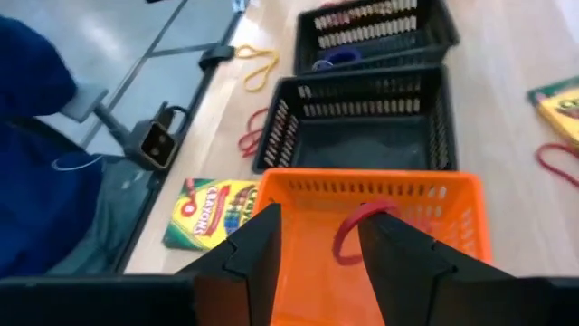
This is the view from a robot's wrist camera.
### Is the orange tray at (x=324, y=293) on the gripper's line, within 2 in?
No.

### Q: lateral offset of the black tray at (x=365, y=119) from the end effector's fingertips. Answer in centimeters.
Right: 6.7 cm.

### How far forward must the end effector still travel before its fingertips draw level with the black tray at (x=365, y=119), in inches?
Roughly 8.2 in.

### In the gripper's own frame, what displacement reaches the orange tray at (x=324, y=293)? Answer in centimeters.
Right: 1.5 cm; down: 11.8 cm; forward: 8.1 cm.

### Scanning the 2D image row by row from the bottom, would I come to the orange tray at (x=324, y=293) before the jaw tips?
Yes.

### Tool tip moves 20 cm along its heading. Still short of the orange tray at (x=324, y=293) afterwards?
No.

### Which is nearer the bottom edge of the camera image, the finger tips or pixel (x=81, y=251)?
Pixel (x=81, y=251).

